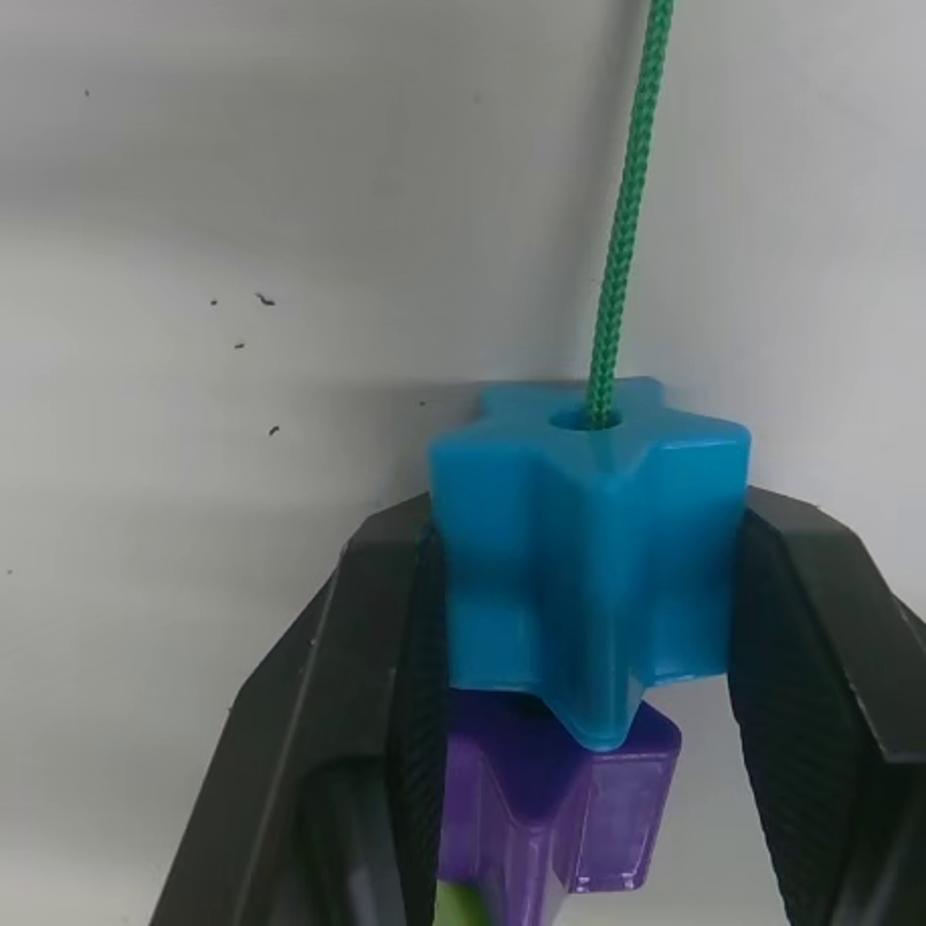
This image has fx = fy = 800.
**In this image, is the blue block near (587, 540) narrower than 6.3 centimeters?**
yes

